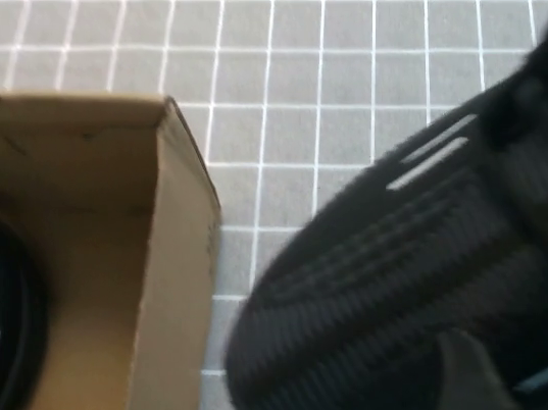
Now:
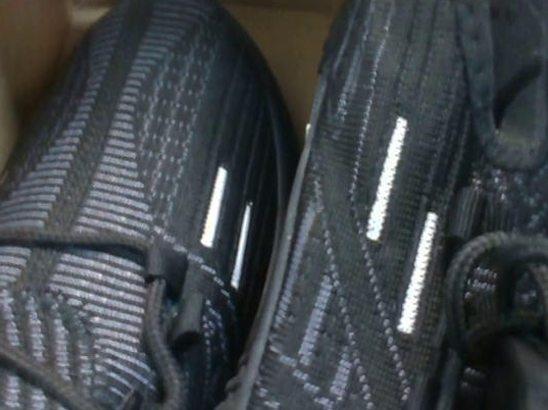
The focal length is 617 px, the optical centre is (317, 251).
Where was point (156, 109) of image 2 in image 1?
out of view
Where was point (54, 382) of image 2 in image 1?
out of view
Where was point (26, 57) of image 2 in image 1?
out of view
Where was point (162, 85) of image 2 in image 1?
out of view
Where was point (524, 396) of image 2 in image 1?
on the gripper
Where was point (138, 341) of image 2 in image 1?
out of view
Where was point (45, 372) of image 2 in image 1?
out of view
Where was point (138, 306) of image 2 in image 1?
out of view
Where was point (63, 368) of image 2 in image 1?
out of view
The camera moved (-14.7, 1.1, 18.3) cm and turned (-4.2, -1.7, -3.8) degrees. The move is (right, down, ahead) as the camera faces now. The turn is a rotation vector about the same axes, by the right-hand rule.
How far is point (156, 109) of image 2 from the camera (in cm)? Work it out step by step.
Match in image 1: out of view, so can't triangulate
Depth ≈ 17.3 cm
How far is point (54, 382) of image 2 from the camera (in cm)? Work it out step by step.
Match in image 1: out of view, so can't triangulate
Depth ≈ 13.3 cm
